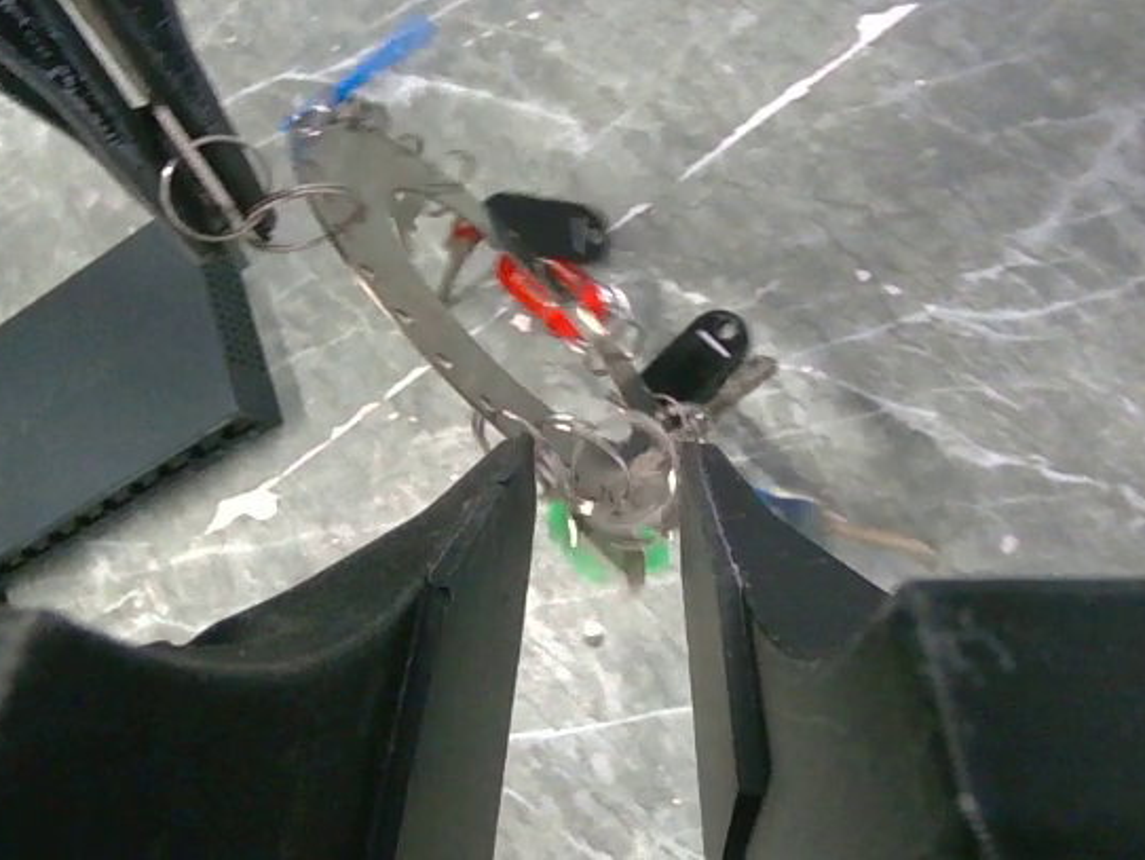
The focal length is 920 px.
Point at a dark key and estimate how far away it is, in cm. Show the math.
Pixel: (685, 375)
Endpoints: (666, 395), (742, 319)
Apparent span = √((742 − 666)² + (395 − 319)²) = 107 px
Actual span ≈ 3.6 cm
Depth = focal length × actual span ÷ apparent span = 920 × 3.6 ÷ 107 = 31.0 cm
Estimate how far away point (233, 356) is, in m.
0.351
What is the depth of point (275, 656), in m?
0.064
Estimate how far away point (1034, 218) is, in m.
0.285
